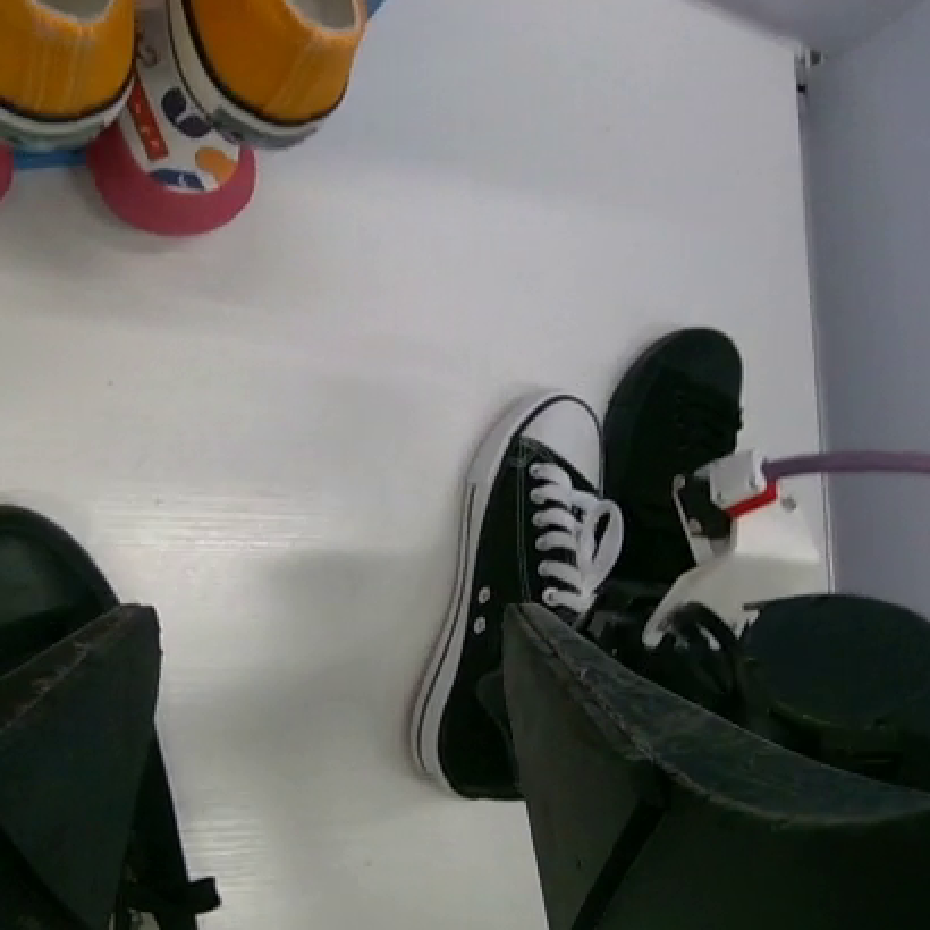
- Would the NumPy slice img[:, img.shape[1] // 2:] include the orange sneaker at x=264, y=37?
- No.
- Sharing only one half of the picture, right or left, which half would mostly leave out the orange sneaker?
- Right.
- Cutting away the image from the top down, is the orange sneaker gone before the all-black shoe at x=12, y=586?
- Yes.
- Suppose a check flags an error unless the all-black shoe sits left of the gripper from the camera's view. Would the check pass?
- Yes.
